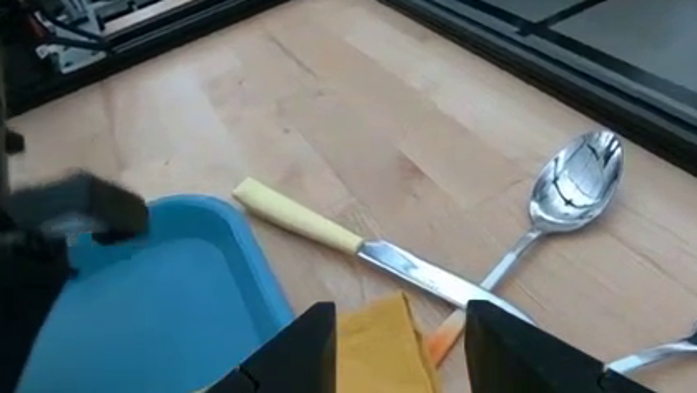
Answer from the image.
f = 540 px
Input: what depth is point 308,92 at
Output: roughly 46.7 centimeters
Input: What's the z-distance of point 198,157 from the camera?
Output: roughly 42.8 centimeters
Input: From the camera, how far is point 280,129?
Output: roughly 43.3 centimeters
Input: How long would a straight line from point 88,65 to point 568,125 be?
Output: roughly 49.0 centimeters
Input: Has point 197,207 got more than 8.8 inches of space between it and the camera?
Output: yes
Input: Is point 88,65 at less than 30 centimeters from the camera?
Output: no
